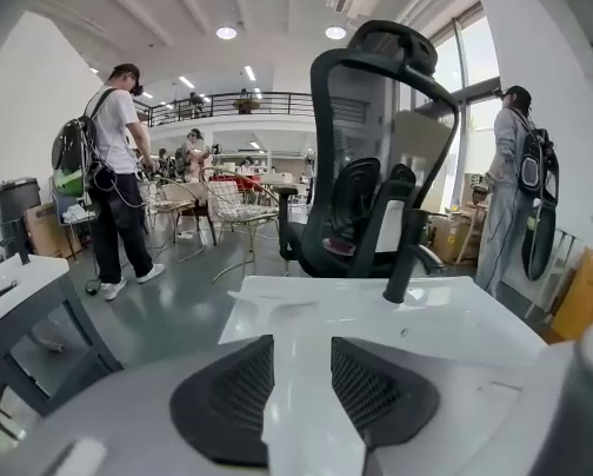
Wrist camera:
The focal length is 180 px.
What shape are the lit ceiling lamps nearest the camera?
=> Round
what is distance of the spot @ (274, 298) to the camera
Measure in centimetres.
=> approximately 30.7 cm
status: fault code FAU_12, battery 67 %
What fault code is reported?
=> The reported fault code is FAU_12.
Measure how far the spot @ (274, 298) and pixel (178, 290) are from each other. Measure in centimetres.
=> approximately 110.6 cm
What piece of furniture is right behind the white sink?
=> Chair
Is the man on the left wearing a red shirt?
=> No, it's white.
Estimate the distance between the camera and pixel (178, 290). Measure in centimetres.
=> approximately 106.1 cm
